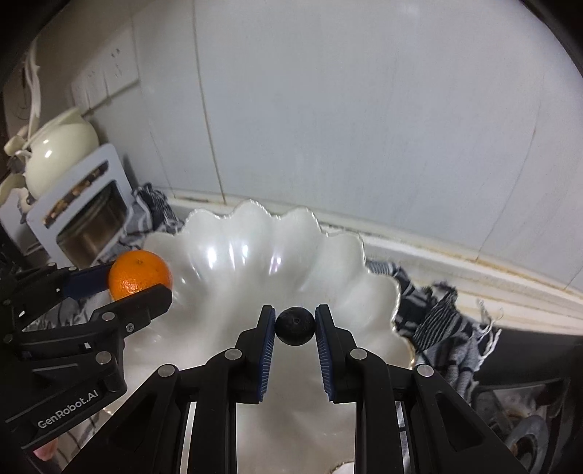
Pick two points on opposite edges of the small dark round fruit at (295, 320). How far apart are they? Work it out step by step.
Actual span ~ 2.1 cm
Edge pixels: (295, 306), (295, 346)
Apparent span = 346 - 306 = 40 px
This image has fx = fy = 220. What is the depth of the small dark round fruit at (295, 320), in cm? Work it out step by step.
Depth = focal length * actual span / apparent span = 220 * 2.1 / 40 = 11.6 cm
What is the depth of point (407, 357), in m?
0.131
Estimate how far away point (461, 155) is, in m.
0.146
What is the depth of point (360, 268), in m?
0.204
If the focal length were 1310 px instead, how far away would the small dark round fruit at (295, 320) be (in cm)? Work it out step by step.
Depth = focal length * actual span / apparent span = 1310 * 2.1 / 40 = 68.8 cm
